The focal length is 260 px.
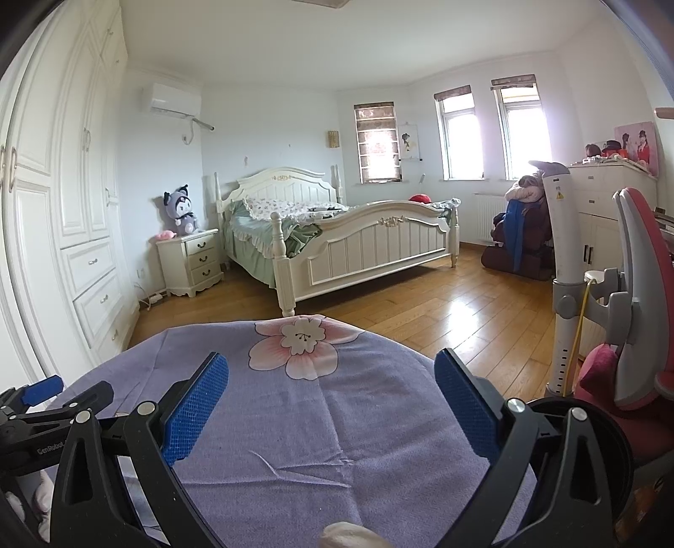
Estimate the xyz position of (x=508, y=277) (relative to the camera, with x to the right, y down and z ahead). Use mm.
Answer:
(1609, -41, 1942)

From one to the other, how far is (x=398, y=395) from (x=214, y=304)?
209.5cm

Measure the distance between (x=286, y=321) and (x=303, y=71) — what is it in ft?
12.173

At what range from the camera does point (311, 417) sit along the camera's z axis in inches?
8.63

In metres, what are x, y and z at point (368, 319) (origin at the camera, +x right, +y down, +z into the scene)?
(0.234, 0.230, 1.552)

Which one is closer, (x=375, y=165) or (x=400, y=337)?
(x=400, y=337)

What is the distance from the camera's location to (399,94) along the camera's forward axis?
3173 mm

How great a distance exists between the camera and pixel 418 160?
3.399 m

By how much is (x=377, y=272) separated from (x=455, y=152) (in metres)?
2.452

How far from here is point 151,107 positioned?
68.01 inches

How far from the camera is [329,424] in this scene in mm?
208

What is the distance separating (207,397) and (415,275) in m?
2.311

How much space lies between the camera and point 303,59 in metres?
2.337

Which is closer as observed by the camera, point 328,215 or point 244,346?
point 244,346

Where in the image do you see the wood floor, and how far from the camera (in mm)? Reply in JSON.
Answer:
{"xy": [442, 307], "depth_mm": 1582}

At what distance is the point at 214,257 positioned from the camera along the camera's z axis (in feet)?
8.587

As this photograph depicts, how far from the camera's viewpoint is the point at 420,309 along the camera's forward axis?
1.599m

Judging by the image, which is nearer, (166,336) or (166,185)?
(166,336)
